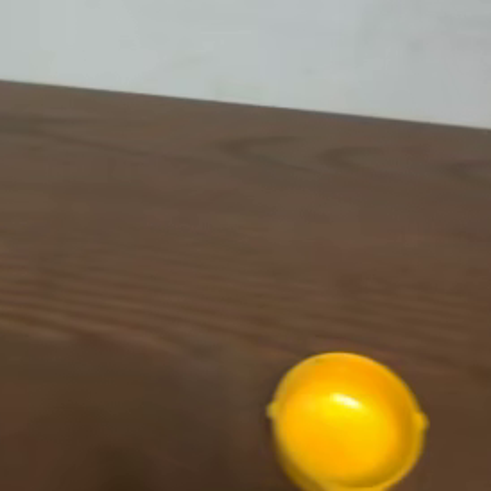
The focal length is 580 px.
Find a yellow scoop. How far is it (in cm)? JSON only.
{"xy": [343, 413], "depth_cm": 27.4}
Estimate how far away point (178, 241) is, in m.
0.395
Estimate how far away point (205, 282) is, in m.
0.361
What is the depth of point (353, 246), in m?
0.407
